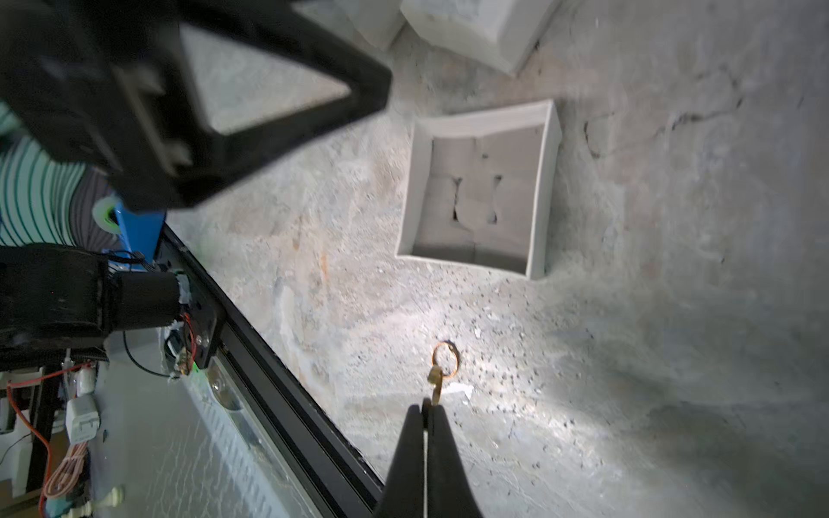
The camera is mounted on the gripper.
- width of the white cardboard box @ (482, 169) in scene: 86 millimetres
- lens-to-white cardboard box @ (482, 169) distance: 174 millimetres
